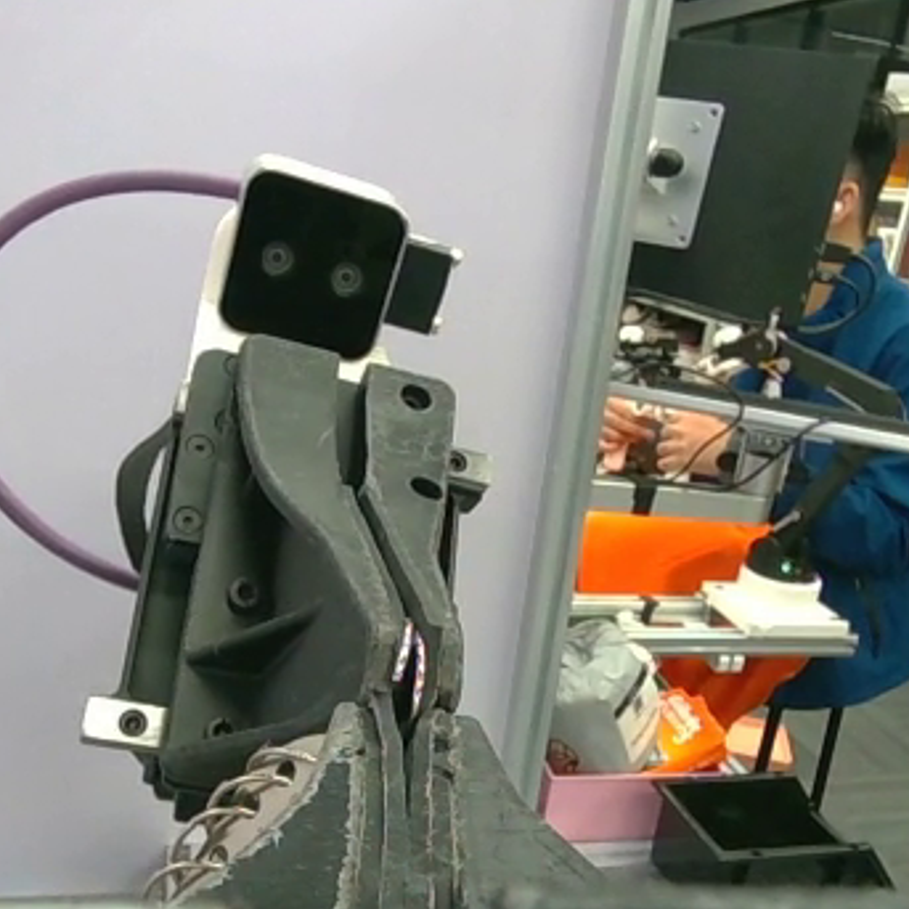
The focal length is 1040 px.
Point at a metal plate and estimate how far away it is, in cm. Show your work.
Location: (685, 125)
Opposite edges: (661, 244), (691, 101)
Apparent span = √((691 - 661)² + (244 - 101)²) = 146 px
Actual span ≈ 11.2 cm
Distance = focal length · actual span / apparent span = 1040 · 11.2 / 146 = 79.8 cm
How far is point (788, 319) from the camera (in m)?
0.849
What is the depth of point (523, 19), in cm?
67.8
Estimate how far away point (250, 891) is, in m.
0.082
